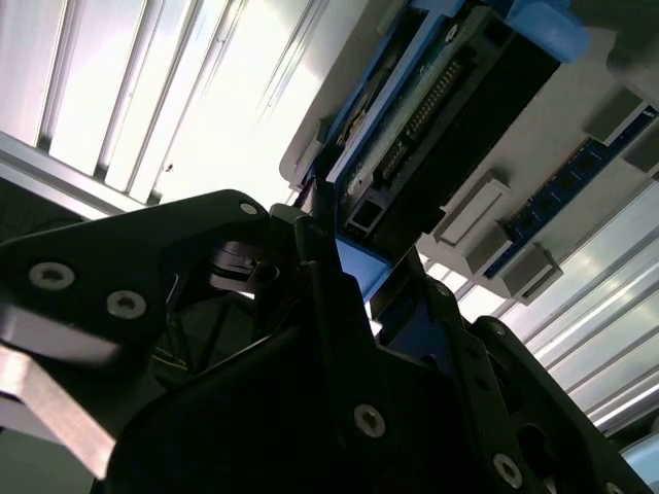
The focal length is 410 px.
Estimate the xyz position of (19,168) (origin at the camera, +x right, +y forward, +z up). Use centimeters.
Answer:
(-22.0, 28.8, 5.5)

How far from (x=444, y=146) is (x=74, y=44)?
24.8 cm

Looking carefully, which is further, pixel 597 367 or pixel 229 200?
pixel 597 367

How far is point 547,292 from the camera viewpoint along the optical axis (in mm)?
324

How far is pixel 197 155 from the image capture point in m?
0.28

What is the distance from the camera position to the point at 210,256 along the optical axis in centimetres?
10.1

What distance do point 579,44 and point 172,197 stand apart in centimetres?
26.6

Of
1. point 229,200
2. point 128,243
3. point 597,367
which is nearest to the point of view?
point 128,243

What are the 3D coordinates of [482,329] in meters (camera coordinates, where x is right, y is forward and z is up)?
(0.044, 0.117, -0.024)

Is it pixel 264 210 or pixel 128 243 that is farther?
pixel 264 210

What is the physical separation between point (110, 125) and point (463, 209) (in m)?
0.24

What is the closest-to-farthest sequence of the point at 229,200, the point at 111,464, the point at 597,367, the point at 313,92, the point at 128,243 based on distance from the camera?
1. the point at 111,464
2. the point at 128,243
3. the point at 229,200
4. the point at 313,92
5. the point at 597,367

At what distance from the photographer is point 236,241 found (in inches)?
3.95

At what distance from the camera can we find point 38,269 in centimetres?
6.4

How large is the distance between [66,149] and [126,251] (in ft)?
0.85

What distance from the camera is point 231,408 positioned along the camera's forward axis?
6.4cm

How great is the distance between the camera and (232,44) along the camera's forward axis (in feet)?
0.79

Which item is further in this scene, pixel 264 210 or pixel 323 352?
pixel 264 210

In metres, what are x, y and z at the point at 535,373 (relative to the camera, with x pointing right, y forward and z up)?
(0.054, 0.105, -0.033)

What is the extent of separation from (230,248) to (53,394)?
50 mm

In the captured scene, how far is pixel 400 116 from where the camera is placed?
0.12 meters

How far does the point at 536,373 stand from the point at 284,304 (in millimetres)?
68

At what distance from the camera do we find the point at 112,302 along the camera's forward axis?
0.216 ft
